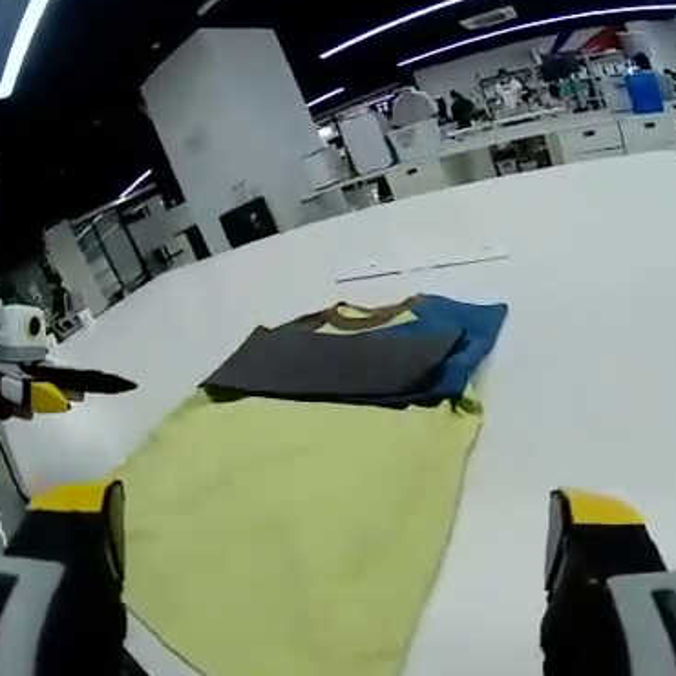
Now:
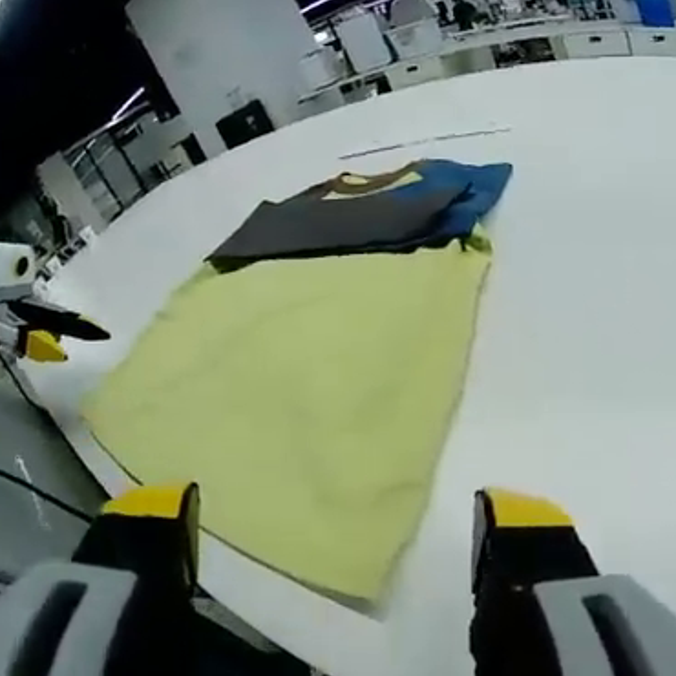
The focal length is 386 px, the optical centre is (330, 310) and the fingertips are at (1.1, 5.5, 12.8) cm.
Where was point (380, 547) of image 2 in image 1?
out of view
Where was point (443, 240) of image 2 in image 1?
[434, 399]
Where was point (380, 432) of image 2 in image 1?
[363, 598]
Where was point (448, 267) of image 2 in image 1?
[438, 429]
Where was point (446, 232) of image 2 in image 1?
[438, 392]
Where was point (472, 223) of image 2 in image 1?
[464, 382]
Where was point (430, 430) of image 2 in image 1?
[410, 600]
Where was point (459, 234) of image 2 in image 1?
[450, 395]
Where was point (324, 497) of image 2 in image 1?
[307, 654]
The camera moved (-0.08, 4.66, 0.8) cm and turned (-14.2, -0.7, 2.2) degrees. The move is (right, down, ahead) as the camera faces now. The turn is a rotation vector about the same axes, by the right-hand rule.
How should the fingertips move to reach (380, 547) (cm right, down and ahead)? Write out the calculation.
In image 1: out of view, so can't triangulate
Depth ≈ 13.8 cm
Right of the camera ≈ 2.1 cm
Down from the camera ≈ 9.8 cm
From the fingertips = (right, down, depth) - fingertips = (2.1, 9.8, 13.8) - (1.1, 5.5, 12.8) = (1.0, 4.3, 1.0) cm
Is that point where the fingertips would close? no
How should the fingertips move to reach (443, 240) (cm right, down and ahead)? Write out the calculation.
In image 1: (434, 399)
Lens distortion: too large to triangulate
Depth ≈ 27.8 cm
Right of the camera ≈ 8.5 cm
Down from the camera ≈ -5.3 cm
From the fingertips = (right, down, depth) - fingertips = (8.5, -5.3, 27.8) - (1.1, 5.5, 12.8) = (7.4, -10.8, 15.0) cm
Is that point where the fingertips would close? no
